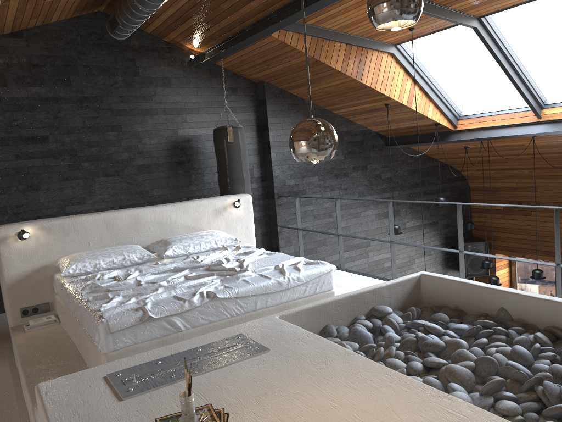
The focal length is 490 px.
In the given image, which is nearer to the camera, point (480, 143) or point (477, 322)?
point (477, 322)

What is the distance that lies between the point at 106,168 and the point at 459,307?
4.64 meters

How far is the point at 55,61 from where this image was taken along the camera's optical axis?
5801 mm

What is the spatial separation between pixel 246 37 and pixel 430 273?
357 cm

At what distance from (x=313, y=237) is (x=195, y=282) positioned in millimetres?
4371

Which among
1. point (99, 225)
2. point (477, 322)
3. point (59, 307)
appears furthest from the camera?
point (99, 225)

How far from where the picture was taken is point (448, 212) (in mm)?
9539

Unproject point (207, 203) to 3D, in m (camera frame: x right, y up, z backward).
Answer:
(-0.81, 0.08, -5.35)

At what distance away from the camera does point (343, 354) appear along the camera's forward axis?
225 cm

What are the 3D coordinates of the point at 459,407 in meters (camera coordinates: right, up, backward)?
(0.63, -0.70, -1.72)

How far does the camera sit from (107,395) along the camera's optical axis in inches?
80.6

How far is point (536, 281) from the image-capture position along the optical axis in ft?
31.0

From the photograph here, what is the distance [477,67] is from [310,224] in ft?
10.8

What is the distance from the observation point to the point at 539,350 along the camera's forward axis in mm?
2430

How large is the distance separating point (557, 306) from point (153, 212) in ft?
12.2

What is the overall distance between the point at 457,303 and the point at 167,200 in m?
4.42

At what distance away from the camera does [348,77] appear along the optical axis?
6.35 metres

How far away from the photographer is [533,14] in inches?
208

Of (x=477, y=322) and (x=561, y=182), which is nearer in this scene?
(x=477, y=322)

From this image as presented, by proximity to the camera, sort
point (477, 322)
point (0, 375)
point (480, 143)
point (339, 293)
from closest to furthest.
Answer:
point (477, 322) → point (0, 375) → point (339, 293) → point (480, 143)

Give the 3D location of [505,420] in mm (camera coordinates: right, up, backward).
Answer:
(745, -699, -1617)

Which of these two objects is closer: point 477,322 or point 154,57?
point 477,322

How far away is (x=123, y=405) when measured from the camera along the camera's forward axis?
6.40 feet
